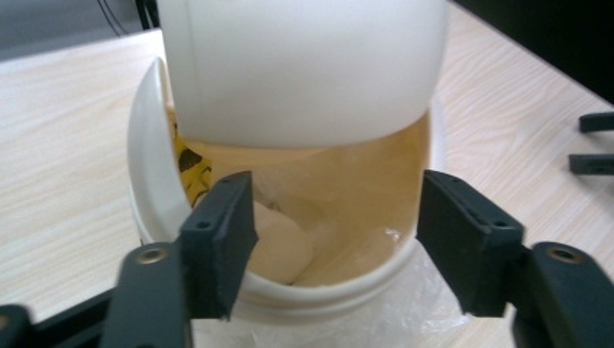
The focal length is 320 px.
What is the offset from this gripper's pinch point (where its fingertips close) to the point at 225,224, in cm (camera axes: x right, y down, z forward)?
(-2.8, 0.4, -4.2)

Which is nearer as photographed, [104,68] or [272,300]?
[272,300]

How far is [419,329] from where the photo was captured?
23.7 cm

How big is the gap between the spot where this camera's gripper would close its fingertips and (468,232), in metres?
0.048

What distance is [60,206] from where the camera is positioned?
0.255m

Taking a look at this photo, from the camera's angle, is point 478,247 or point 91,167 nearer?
point 478,247

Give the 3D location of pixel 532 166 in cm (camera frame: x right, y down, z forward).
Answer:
(25.3, -0.9, 35.1)

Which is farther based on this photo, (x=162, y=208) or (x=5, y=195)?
(x=5, y=195)

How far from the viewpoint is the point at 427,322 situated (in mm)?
240

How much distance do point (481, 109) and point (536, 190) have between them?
0.120m

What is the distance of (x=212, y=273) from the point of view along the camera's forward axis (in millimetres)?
67

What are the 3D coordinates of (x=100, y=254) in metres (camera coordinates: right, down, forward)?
(-0.157, 0.061, 0.238)

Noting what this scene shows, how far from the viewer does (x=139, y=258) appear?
63 mm

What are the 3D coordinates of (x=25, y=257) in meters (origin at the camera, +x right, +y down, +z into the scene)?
(-0.208, 0.061, 0.230)

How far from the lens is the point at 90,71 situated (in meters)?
0.344

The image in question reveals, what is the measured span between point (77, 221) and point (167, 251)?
243 millimetres

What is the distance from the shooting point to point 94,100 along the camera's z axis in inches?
12.68

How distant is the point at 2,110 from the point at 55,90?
1.86 inches

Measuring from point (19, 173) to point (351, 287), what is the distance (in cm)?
30.6

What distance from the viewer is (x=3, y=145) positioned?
279 mm

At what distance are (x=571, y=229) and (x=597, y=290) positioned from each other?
33.0 cm

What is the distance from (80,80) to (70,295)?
23.2 cm

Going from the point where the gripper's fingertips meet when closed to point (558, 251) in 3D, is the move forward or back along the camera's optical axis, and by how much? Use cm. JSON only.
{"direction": "back", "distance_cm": 4.8}

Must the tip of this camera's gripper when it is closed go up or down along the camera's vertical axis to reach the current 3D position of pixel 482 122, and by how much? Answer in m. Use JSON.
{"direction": "up", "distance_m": 0.071}

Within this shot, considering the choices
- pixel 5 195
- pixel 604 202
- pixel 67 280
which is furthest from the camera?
pixel 604 202

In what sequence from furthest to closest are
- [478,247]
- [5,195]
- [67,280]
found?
1. [5,195]
2. [67,280]
3. [478,247]

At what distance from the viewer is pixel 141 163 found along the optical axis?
0.093 meters
